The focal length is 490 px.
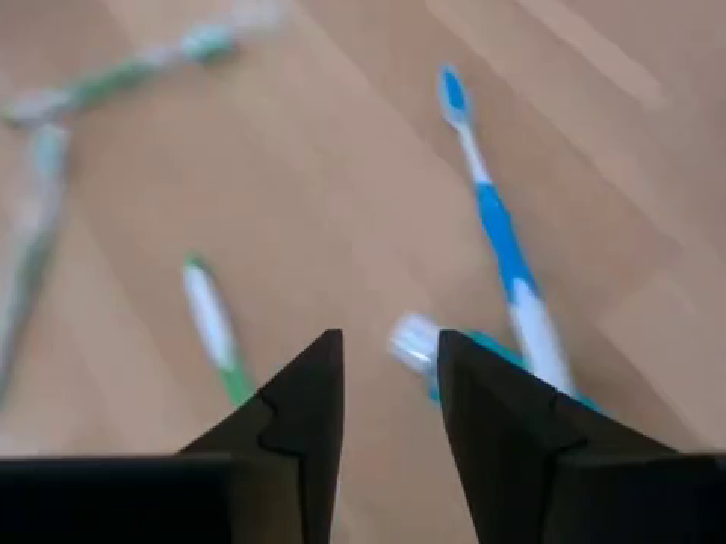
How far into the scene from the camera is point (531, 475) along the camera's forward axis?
65mm

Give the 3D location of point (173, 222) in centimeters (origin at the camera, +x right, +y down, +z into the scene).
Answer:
(-11.3, -2.9, 28.9)

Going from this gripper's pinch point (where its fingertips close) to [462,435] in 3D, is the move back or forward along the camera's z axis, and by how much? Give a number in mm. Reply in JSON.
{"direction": "back", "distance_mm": 19}

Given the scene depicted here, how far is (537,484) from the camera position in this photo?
64mm

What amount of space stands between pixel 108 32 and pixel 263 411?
1.168 feet

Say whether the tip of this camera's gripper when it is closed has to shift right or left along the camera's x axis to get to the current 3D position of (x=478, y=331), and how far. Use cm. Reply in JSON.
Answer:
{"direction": "right", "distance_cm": 4.6}

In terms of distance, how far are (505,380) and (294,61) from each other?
253 mm

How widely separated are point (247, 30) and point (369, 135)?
110 millimetres

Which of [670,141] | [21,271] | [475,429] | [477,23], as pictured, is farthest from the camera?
[21,271]

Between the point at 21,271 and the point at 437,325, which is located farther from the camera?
the point at 21,271

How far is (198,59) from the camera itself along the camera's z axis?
0.301 m

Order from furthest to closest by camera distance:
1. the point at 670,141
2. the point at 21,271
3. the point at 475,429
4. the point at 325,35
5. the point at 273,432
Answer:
the point at 21,271 > the point at 325,35 > the point at 670,141 > the point at 475,429 > the point at 273,432

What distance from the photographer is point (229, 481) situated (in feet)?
0.112

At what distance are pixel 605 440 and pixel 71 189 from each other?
13.56 inches

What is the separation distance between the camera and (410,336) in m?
0.237

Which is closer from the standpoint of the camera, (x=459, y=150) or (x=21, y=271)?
(x=459, y=150)

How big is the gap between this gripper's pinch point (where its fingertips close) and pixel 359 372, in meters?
0.138

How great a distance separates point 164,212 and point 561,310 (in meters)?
0.226

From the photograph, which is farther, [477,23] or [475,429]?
[477,23]

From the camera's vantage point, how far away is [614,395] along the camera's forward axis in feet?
0.689

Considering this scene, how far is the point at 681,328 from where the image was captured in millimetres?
207

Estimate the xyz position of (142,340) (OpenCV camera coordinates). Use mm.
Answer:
(-128, 40, 282)

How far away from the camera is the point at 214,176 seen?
0.285 meters

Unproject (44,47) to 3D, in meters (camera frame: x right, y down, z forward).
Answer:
(-0.228, -0.161, 0.342)

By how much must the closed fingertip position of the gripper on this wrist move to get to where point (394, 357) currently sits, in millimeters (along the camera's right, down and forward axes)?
(7, 24, 130)

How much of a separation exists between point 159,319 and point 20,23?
0.861 feet

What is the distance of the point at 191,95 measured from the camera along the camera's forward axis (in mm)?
300
